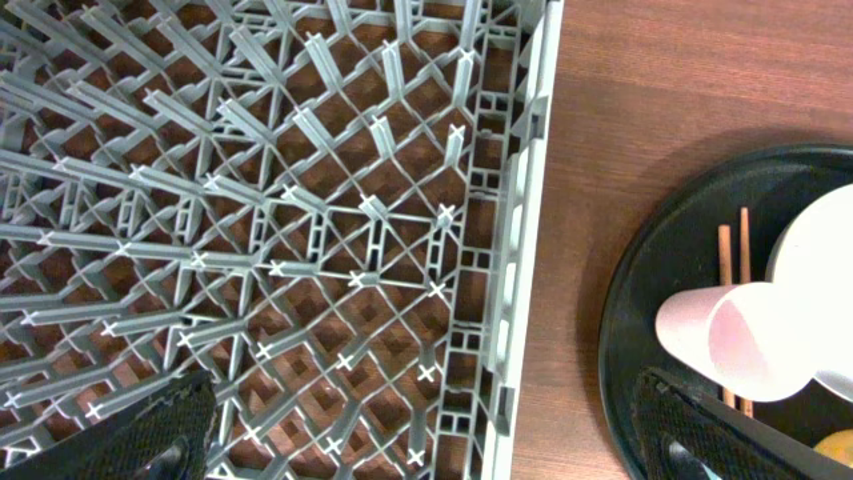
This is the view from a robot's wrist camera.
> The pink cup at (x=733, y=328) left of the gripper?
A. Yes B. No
B
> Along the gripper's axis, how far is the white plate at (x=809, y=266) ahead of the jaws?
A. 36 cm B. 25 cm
B
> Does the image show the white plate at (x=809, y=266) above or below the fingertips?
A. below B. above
B
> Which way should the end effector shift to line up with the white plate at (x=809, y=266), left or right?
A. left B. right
B
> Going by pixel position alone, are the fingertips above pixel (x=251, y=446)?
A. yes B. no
A
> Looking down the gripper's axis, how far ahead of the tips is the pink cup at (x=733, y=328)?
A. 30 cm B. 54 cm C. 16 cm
C
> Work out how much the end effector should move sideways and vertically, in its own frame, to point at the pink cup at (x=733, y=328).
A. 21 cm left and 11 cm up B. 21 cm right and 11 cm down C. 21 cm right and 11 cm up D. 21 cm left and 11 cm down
B
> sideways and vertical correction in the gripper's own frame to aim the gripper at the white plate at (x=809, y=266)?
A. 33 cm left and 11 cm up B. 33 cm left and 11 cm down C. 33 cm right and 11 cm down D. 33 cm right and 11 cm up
C
